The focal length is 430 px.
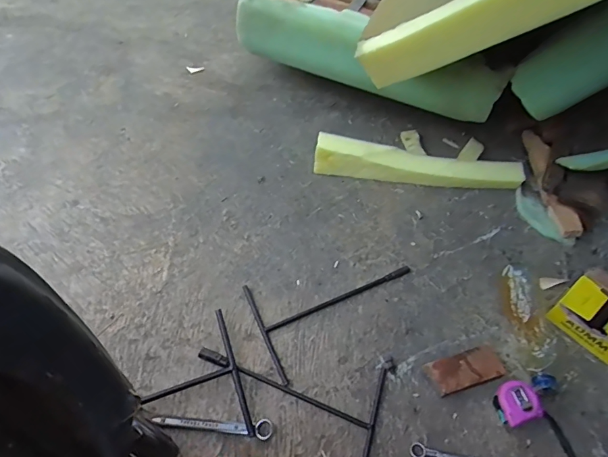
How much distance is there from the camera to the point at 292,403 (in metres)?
0.632

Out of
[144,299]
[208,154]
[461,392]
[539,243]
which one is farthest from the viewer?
[208,154]

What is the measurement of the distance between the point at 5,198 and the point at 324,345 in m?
0.676

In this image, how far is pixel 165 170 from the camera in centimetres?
88.5

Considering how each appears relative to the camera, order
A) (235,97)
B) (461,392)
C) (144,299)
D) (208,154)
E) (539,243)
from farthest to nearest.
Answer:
(235,97) → (208,154) → (539,243) → (144,299) → (461,392)

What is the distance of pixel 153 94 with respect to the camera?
1005 mm

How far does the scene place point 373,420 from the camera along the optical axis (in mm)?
624

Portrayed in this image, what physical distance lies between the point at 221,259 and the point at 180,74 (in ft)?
1.798

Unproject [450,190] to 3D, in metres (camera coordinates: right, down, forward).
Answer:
(0.301, -0.079, 0.878)

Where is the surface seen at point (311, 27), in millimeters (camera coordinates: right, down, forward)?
(14, -408, 866)

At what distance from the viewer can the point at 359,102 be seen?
3.238ft

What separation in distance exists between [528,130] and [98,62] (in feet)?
3.457

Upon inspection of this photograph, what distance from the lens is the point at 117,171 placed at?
2.870 ft

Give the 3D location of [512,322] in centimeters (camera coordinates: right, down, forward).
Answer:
(33.9, 15.2, 69.5)

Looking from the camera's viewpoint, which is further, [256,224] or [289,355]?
[256,224]

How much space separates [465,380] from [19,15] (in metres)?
1.453

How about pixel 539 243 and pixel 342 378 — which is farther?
pixel 539 243

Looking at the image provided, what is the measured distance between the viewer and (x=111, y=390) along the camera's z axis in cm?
37.1

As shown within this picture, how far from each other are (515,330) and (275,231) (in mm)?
443

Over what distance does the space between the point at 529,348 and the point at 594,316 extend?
0.115 metres

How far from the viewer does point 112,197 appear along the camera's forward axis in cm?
84.0

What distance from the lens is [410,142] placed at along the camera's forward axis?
36.64 inches

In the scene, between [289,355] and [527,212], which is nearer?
[289,355]
